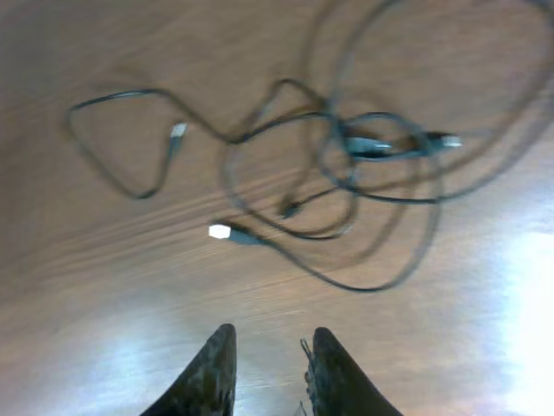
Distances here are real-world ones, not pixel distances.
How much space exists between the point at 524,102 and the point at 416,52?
8.5 centimetres

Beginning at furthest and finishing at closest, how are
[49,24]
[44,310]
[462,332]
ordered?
1. [44,310]
2. [49,24]
3. [462,332]

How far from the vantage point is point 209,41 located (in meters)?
0.321

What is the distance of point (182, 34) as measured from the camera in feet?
1.071

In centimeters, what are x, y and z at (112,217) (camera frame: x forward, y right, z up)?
(39.4, -17.3, -1.0)

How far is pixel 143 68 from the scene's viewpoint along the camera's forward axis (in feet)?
1.131

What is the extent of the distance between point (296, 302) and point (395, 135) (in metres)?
0.175

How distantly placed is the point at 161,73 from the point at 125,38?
48 mm

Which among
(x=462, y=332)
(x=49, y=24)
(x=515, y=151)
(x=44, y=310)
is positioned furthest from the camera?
(x=44, y=310)

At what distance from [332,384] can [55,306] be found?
48.1cm

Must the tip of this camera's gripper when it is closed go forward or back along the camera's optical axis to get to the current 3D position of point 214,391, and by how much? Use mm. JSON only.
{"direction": "back", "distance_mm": 31}

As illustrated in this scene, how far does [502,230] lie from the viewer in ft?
0.953

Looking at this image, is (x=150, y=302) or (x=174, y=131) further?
(x=150, y=302)

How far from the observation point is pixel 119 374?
0.446 metres

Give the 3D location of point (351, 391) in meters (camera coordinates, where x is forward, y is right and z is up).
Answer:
(0.062, 0.012, -0.030)

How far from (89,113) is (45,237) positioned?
160mm

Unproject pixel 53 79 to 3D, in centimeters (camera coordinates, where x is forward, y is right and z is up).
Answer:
(37.5, -22.6, 13.0)

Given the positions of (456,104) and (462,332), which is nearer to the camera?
(456,104)

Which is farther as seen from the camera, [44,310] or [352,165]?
[44,310]

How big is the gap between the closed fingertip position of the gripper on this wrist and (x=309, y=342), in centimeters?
28.6

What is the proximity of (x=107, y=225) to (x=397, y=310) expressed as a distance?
303 millimetres

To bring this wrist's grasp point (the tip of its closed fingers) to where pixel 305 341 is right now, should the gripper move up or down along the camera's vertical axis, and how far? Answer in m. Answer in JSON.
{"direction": "down", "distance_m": 0.095}

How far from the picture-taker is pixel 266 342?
0.376 metres

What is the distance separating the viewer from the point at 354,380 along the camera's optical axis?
6.5 centimetres

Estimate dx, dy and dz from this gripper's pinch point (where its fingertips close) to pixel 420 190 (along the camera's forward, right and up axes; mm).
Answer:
(206, 116, 49)

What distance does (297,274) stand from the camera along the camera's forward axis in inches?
13.74

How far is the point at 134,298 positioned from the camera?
1.348 feet
